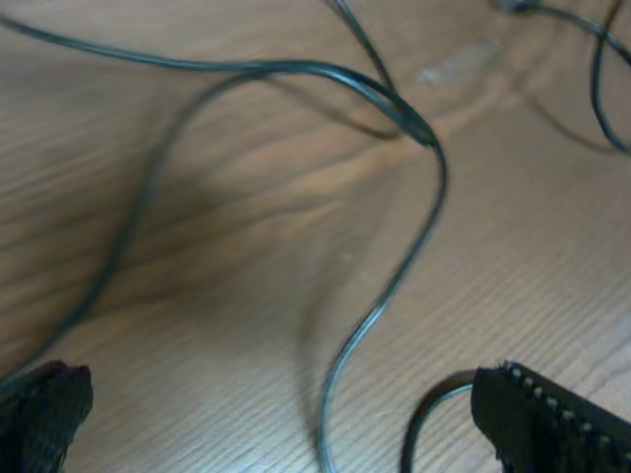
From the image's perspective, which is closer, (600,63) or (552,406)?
(552,406)

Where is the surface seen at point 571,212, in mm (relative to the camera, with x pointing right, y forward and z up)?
(168, 293, 16)

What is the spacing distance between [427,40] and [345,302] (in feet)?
0.653

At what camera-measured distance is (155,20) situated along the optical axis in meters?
0.249

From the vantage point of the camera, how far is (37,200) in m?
0.200

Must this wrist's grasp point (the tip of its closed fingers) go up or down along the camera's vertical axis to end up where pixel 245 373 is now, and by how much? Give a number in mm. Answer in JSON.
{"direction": "down", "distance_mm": 33}

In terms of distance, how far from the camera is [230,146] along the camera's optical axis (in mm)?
238

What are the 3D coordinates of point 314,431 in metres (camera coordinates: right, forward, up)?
(-0.001, 0.206, -0.095)

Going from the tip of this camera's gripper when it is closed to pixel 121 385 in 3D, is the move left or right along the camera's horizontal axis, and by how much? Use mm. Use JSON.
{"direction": "left", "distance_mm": 81}

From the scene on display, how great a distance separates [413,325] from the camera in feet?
0.779

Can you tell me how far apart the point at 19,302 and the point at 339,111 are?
0.663ft

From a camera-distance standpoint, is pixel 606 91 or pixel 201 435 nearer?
pixel 201 435

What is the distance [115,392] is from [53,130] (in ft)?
0.448

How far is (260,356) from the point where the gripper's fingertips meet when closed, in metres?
0.119

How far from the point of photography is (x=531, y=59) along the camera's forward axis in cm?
32.7

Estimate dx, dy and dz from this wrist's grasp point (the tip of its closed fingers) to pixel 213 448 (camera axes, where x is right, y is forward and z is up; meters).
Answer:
(-0.039, 0.096, -0.063)

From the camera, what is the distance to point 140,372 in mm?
192

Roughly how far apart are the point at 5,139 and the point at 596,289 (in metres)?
0.352

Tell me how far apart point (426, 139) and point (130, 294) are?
199 millimetres

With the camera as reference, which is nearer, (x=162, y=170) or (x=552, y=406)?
(x=552, y=406)

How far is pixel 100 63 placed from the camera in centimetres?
23.1

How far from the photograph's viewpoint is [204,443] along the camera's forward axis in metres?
0.191

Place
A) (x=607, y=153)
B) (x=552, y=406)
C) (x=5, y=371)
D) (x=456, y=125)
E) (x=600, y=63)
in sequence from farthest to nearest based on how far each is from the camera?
(x=600, y=63), (x=607, y=153), (x=456, y=125), (x=5, y=371), (x=552, y=406)

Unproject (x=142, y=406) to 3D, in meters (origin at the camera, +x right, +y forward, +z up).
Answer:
(-0.079, 0.188, -0.077)

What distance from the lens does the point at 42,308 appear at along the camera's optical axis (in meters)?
0.187

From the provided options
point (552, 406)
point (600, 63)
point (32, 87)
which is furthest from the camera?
point (600, 63)

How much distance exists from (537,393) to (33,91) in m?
0.256
